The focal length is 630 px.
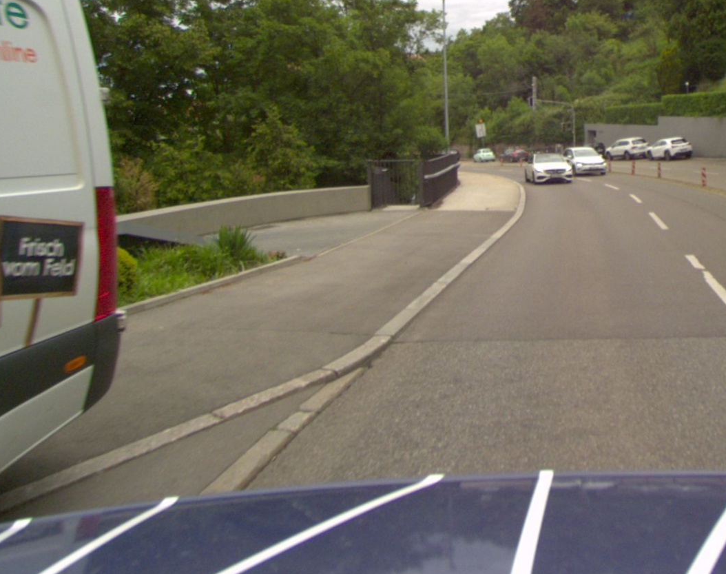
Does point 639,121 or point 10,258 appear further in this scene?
point 639,121

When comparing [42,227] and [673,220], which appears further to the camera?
[673,220]

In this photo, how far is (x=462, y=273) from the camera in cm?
887

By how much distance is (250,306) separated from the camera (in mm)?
7656

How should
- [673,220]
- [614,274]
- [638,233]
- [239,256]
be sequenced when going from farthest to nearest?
[673,220]
[638,233]
[239,256]
[614,274]

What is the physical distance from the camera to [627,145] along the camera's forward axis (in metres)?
44.1

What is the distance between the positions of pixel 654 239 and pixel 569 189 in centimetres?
1422

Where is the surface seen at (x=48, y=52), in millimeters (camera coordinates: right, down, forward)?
(-1247, -997, 2966)

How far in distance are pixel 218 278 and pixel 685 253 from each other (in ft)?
21.4

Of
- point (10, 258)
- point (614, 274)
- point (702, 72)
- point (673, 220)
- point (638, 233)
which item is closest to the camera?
point (10, 258)

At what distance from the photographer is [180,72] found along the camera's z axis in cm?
3048

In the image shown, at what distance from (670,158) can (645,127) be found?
8.95 metres

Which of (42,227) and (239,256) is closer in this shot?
(42,227)

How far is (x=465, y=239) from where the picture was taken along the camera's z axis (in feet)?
39.1

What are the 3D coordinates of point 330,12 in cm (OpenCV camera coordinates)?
(-119, -1067, 2459)

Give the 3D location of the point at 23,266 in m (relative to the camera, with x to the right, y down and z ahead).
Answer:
(-1.20, -0.12, 2.88)

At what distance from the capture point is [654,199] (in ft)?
57.6

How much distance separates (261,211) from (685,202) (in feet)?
37.0

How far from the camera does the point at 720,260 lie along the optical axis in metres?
8.21

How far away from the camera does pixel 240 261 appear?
351 inches

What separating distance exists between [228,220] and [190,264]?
6.87m

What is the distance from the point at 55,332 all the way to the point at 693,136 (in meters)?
44.7

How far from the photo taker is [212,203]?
1740 centimetres
